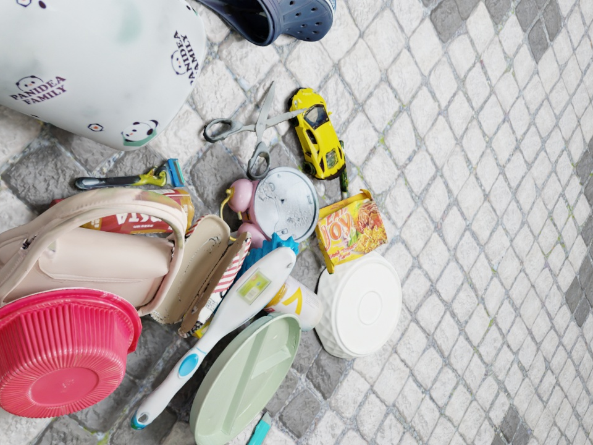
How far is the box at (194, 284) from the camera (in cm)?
74.9
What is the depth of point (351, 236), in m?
0.936
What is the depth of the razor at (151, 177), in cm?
73.4
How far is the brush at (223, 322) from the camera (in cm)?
76.3
